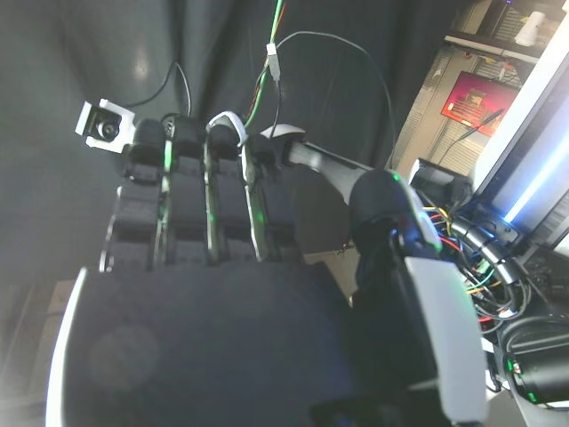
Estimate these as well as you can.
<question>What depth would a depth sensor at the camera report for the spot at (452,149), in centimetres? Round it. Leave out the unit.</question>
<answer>279</answer>
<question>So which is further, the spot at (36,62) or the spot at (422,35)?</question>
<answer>spot at (422,35)</answer>
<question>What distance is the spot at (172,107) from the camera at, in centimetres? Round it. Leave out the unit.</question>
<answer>71</answer>
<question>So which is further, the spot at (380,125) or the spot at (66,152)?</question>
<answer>spot at (380,125)</answer>
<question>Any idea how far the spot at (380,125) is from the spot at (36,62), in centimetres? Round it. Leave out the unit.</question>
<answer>111</answer>
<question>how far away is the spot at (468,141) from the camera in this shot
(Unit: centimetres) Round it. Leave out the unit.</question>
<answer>260</answer>
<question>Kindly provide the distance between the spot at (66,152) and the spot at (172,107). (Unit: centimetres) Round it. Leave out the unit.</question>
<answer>28</answer>
